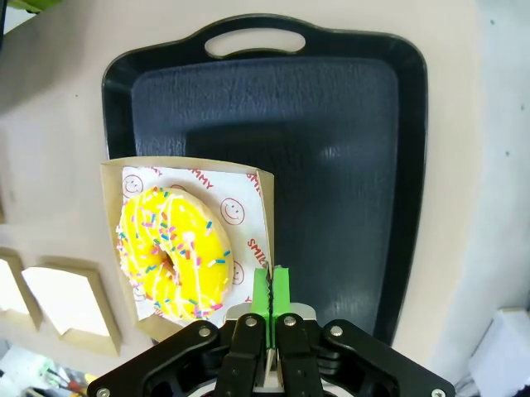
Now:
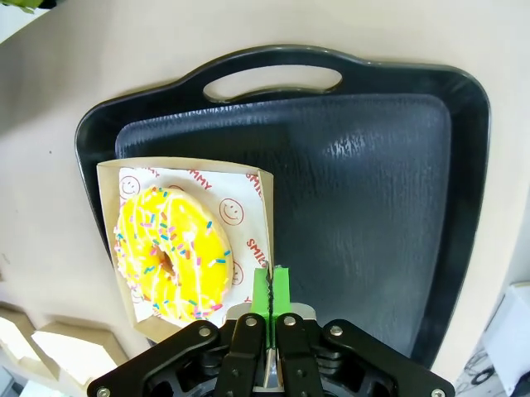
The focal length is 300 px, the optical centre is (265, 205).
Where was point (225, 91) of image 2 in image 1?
[220, 50]
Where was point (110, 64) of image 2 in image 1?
[138, 29]
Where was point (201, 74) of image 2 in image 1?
[202, 33]
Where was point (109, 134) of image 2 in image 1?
[129, 78]
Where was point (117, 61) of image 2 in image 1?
[143, 26]
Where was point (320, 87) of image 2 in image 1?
[291, 49]
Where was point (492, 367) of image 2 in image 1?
[478, 393]
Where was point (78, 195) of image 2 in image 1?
[93, 131]
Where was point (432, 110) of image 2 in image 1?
[380, 73]
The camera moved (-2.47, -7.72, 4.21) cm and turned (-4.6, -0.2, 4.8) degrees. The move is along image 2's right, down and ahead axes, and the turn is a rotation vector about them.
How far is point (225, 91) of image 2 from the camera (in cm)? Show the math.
In image 1: (220, 50)
Lens distortion: too large to triangulate
Estimated depth ~ 18.4 cm
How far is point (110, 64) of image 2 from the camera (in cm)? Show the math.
In image 1: (138, 29)
Lens distortion: too large to triangulate
Estimated depth ~ 18.5 cm
